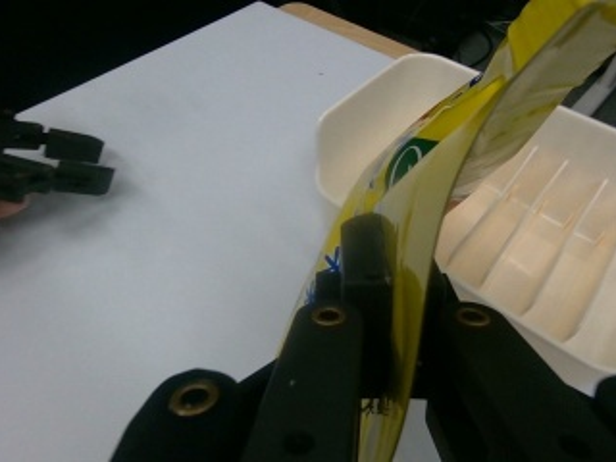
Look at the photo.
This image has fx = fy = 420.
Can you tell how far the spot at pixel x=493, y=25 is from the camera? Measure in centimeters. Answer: 183.7
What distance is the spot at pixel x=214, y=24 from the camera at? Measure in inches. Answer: 21.1
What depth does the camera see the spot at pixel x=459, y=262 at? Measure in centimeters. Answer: 31.0
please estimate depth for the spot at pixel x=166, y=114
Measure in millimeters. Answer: 427
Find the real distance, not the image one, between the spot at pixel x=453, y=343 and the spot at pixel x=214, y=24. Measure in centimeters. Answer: 56.4
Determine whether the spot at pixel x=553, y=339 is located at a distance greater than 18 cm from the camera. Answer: yep
